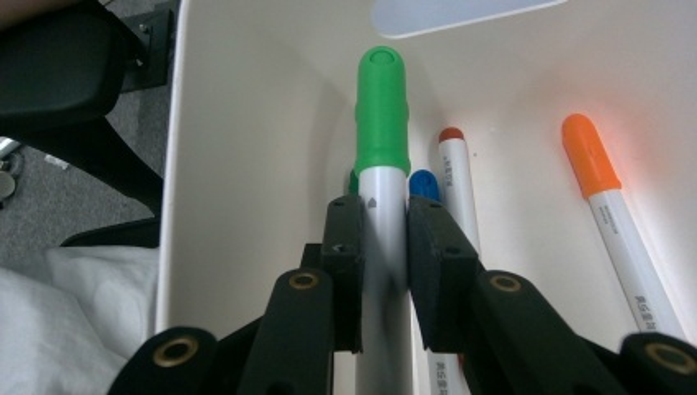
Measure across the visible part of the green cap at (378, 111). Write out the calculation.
Actual span ~ 1.8 cm
Edges: (355, 111), (408, 111)
Apparent span = 408 - 355 = 53 px
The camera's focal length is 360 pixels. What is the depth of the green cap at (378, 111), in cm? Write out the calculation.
Distance from the camera = focal length * actual span / apparent span = 360 * 1.8 / 53 = 12.2 cm
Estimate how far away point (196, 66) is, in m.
0.088
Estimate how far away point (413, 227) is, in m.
0.093
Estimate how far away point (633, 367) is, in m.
0.053
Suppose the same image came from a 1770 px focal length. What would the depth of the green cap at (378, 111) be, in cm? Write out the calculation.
Distance from the camera = focal length * actual span / apparent span = 1770 * 1.8 / 53 = 60.1 cm
